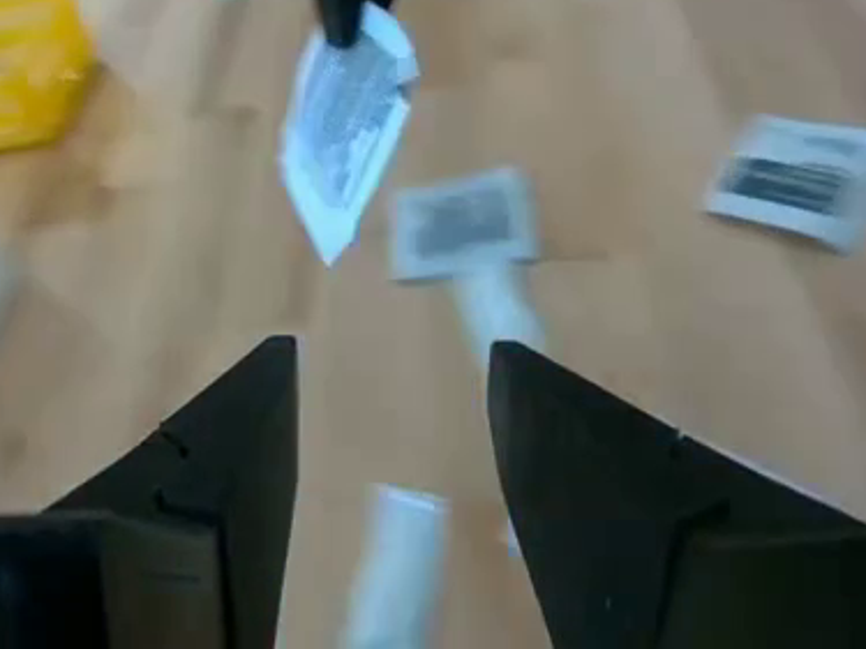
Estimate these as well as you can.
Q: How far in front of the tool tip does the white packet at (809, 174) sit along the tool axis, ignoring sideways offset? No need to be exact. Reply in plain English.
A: Estimated 17 cm.
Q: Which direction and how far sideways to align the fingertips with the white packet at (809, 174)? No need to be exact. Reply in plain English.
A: I'd say 16 cm right.
